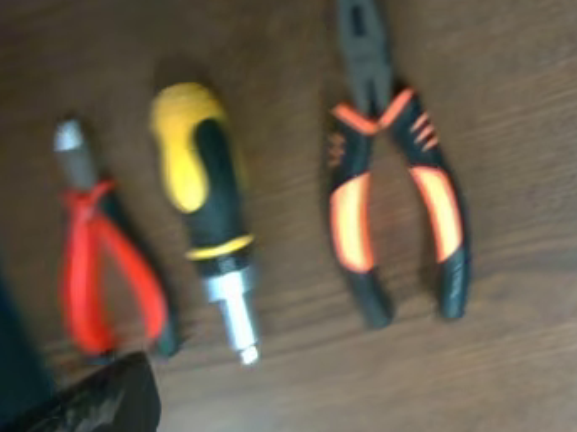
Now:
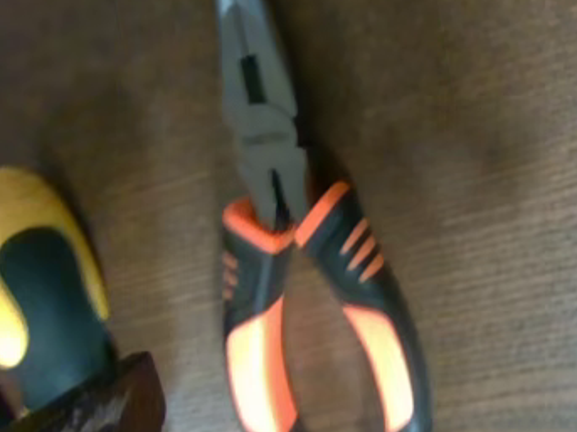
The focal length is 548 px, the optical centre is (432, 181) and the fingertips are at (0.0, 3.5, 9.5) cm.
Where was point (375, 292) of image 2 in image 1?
[433, 159]
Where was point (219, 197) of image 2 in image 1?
[324, 106]
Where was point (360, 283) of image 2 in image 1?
[423, 152]
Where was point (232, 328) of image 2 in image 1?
[337, 187]
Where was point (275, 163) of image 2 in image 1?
[370, 75]
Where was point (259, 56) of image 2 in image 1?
[362, 5]
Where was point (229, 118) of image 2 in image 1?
[342, 46]
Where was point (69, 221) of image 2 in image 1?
[228, 122]
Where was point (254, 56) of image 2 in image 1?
[359, 5]
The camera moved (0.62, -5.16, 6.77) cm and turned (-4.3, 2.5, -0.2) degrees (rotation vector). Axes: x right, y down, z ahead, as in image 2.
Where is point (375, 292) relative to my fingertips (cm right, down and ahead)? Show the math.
In image 1: (433, 159)
Lens distortion: small
Corrected for the turn = (433, 159) rotated by (4.3, -2.5, 0.2) degrees = (409, 118)
Shift in y = 118 - 292 = -174 px
Pixels from centre = 118 - 181 = -63 px
Depth = (focal length * move down - pixels from centre * move ahead) / shift = (548 * (-5.16) - (-63) * 6.77) / (-174) = (-2827.68 - (-426.51)) / (-174) = -2401.17 / (-174) = 13.8 cm
Right of the camera = (x - centre x) * depth / focal length = (375 - 432) * 13.8 / 548 = -1.4 cm
Down from the camera = (y - centre y) * depth / focal length = (292 - 181) * 13.8 / 548 = 2.8 cm
From the fingertips = (right, down, depth) - fingertips = (-1.4, 2.8, 13.8) - (0.0, 3.5, 9.5) = (-1.4, -0.7, 4.3) cm
If I closed now, would that point be between the fingertips? no
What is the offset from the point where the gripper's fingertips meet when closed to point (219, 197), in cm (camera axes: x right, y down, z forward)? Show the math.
In image 1: (324, 106)
Lens distortion: small
Corrected for the turn = (324, 106) rotated by (4.3, -2.5, 0.2) degrees = (298, 62)
Shift in y = 62 - 197 = -135 px
Pixels from centre = 62 - 181 = -119 px
Depth = (focal length * move down - pixels from centre * move ahead) / shift = (548 * (-5.16) - (-119) * 6.77) / (-135) = (-2827.68 - (-805.63)) / (-135) = -2022.05 / (-135) = 15.0 cm
Right of the camera = (x - centre x) * depth / focal length = (219 - 432) * 15.0 / 548 = -5.8 cm
Down from the camera = (y - centre y) * depth / focal length = (197 - 181) * 15.0 / 548 = 0.4 cm
From the fingertips = (right, down, depth) - fingertips = (-5.8, 0.4, 15.0) - (0.0, 3.5, 9.5) = (-5.8, -3.1, 5.5) cm
If I closed now, would that point be between the fingertips? no
